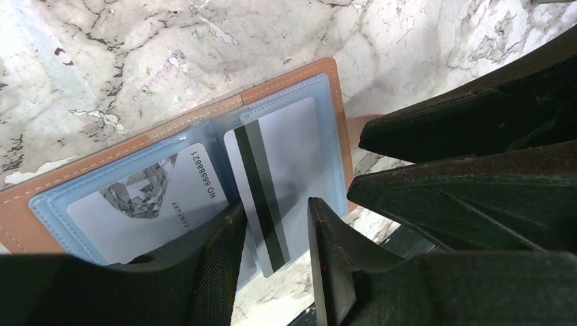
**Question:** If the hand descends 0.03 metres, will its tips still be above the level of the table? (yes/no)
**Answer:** No.

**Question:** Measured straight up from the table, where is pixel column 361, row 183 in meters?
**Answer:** 0.06 metres.

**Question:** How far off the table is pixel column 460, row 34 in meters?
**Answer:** 0.00 metres.

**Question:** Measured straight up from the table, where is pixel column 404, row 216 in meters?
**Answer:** 0.07 metres.

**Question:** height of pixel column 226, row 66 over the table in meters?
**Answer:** 0.00 metres.

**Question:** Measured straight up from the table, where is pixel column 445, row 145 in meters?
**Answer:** 0.06 metres.

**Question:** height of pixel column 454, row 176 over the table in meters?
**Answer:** 0.09 metres.

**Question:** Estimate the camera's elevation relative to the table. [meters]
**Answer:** 0.13 metres.

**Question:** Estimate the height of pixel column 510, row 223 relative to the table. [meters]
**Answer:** 0.10 metres.

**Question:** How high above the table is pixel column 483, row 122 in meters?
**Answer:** 0.07 metres.

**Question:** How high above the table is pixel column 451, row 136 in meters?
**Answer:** 0.06 metres.

